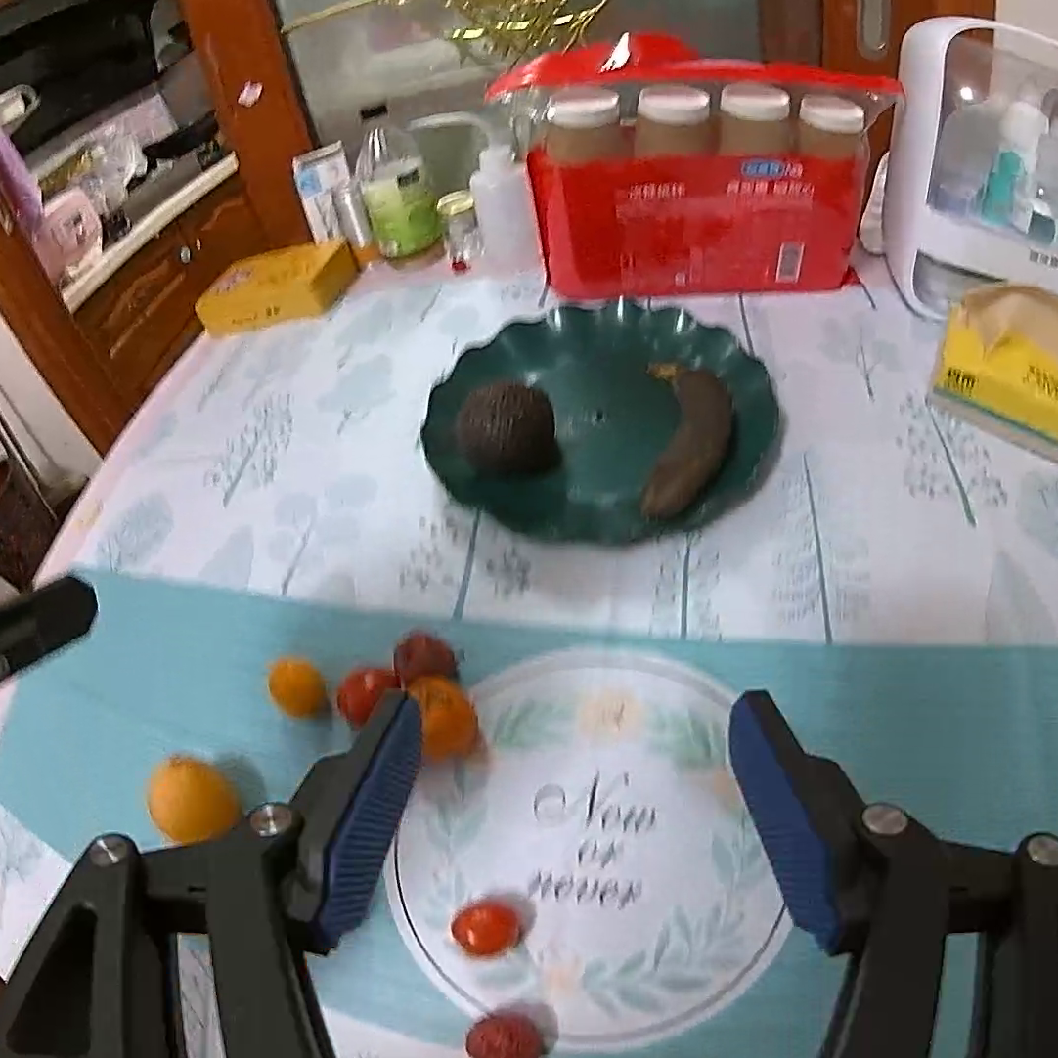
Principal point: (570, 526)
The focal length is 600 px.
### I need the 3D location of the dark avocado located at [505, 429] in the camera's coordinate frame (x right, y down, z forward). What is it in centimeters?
(-4.1, -6.7, 34.6)

